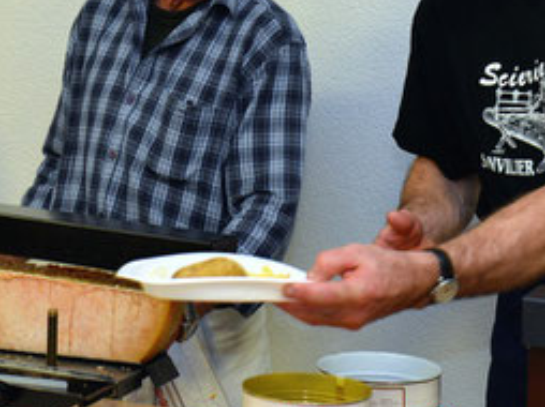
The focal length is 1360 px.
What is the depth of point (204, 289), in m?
1.615
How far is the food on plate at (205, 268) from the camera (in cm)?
164.4
